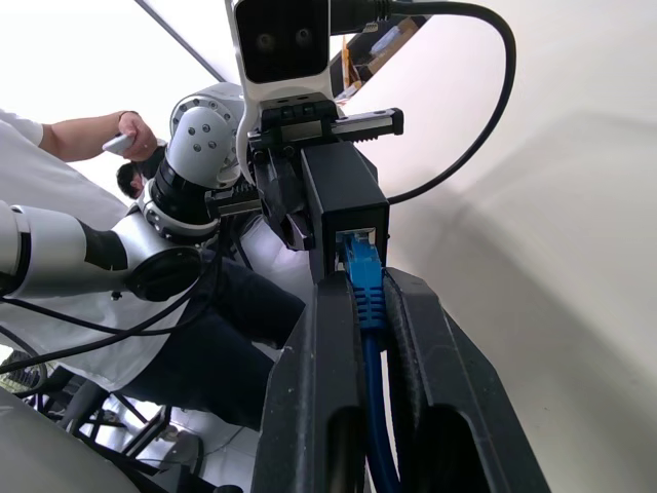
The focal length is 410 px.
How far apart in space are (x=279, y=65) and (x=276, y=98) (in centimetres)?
1.5

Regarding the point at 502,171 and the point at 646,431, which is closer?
the point at 646,431

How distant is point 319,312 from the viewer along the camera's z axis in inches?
2.84

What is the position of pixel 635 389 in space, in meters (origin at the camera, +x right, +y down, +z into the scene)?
(0.117, 0.054, 0.149)

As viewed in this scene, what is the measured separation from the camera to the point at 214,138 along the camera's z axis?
27.1 cm

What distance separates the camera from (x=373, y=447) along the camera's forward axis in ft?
0.227

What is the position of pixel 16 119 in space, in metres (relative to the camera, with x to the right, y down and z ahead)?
(-0.596, -0.247, 0.778)

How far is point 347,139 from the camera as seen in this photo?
188 millimetres

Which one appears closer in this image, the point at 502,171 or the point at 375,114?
the point at 375,114

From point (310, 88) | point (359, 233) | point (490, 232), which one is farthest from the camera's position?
point (490, 232)

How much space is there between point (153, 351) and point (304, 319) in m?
0.710

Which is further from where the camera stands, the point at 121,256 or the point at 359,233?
the point at 121,256

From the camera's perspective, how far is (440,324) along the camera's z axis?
0.071 metres

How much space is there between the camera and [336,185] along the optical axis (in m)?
0.133

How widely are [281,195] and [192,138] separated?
0.492 feet

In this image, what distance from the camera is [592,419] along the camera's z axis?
0.153m

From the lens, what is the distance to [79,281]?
0.968 ft

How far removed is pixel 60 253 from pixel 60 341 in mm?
404

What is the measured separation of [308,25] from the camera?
0.527ft

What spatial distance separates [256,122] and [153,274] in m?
0.185

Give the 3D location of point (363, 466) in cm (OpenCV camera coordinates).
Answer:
(0.6, 3.3, 6.1)

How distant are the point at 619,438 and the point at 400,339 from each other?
5.10 inches

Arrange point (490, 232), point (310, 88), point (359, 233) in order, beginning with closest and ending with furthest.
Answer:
point (359, 233) < point (310, 88) < point (490, 232)
